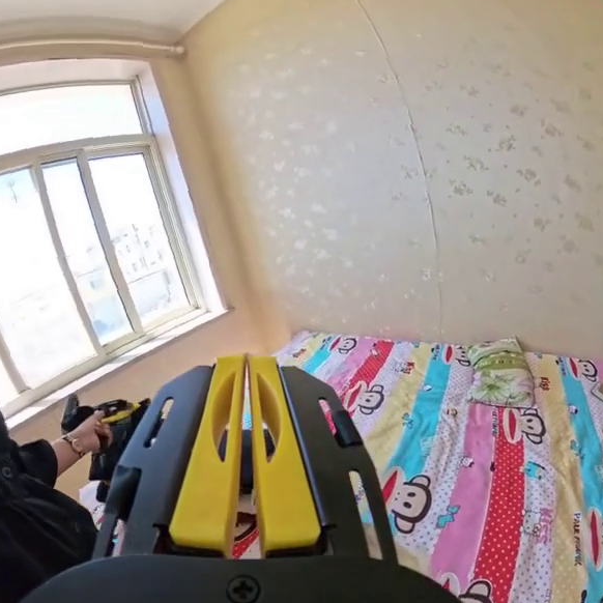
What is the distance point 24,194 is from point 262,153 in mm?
1354

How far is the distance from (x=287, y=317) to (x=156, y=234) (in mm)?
1016

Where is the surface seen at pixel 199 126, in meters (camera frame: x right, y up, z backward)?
(-0.618, 1.223, -1.763)

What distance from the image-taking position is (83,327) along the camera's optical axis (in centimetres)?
127.0

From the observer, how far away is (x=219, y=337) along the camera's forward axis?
5.847 feet

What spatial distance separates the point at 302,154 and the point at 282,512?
170.3cm

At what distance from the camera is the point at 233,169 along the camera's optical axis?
1.777 metres

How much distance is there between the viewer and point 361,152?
1384 mm

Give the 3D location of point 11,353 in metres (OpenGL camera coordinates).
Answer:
(-1.414, -0.181, -0.949)

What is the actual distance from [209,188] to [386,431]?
173.2 cm

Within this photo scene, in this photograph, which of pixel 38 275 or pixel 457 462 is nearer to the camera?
pixel 457 462

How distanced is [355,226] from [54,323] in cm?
166.5

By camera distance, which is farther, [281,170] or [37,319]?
[281,170]

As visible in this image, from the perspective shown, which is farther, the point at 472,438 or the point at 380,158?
the point at 380,158

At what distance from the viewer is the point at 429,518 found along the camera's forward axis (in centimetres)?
62.2

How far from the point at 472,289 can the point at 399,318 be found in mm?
425

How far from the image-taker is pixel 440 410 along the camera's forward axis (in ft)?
3.432

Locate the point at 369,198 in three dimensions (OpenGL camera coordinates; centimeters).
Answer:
(35.0, 52.0, -145.3)

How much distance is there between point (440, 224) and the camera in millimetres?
1321

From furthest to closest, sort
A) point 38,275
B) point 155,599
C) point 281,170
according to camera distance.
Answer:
1. point 281,170
2. point 38,275
3. point 155,599

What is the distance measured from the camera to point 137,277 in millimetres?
1574

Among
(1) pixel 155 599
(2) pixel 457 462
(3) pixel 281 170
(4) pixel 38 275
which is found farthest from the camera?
(3) pixel 281 170

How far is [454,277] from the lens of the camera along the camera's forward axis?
1364 millimetres
